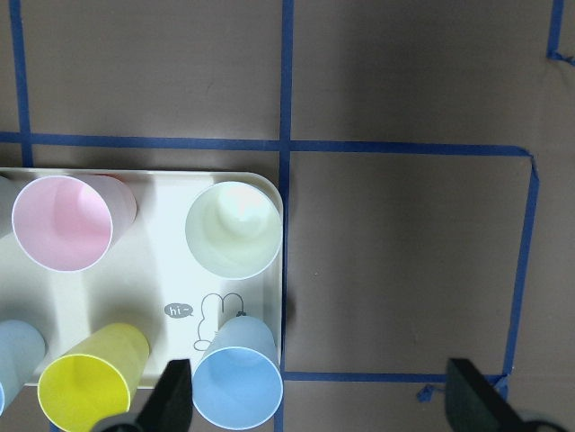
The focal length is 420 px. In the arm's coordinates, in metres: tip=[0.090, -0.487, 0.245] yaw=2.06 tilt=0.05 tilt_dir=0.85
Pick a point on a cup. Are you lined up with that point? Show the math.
Cup: at (88, 386)
Going straight down, the gripper lands at: (300, 236)
Offset right in the picture ≈ -0.204 m
Offset up in the picture ≈ -0.132 m
Picture right, in the arm's axes = (cos(yaw), sin(yaw)) = (cos(2.06), sin(2.06)) = (-0.470, 0.883)
Picture up, in the arm's axes = (-sin(yaw), cos(yaw)) = (-0.883, -0.470)
Move = offset right × picture right + offset up × picture up = -0.204 × (-0.470, 0.883) + (-0.132) × (-0.883, -0.470) = (0.212, -0.118) m
Goal = tip + move = (0.090, -0.487) + (0.212, -0.118) = (0.302, -0.605) m
Length of the move = √(0.212² + (-0.118)²) = 0.243 m
Lined up (within 0.02 m)? 0.243 ≥ 0.02, so no
